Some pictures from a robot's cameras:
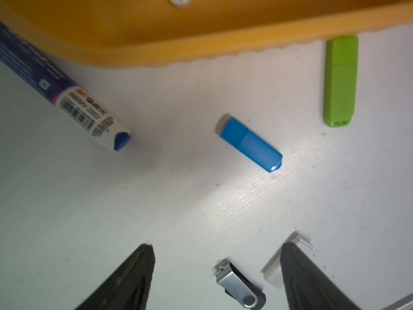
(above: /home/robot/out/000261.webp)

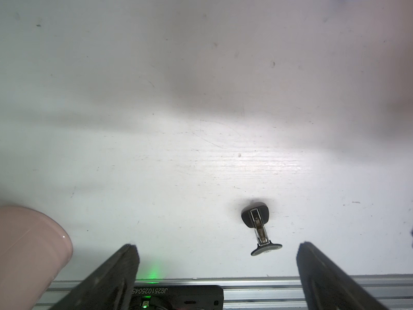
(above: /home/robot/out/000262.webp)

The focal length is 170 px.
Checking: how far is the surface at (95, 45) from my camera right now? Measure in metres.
0.132 meters
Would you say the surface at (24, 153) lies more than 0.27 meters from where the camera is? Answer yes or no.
no
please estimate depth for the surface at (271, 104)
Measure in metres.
0.143 meters
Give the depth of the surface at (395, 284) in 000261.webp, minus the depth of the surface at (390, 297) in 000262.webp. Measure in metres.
-0.082 meters
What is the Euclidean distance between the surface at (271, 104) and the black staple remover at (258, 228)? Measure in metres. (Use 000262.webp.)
0.122 meters
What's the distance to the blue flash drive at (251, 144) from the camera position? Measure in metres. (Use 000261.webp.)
0.129 meters
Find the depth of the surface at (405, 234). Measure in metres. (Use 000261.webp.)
0.151 meters
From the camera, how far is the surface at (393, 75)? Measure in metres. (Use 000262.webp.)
0.131 meters
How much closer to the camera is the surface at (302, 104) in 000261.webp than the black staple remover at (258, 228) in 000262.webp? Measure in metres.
0.059 meters
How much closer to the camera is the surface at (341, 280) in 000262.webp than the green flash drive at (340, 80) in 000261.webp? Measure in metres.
0.050 meters
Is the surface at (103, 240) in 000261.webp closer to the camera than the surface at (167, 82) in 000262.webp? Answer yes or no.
no
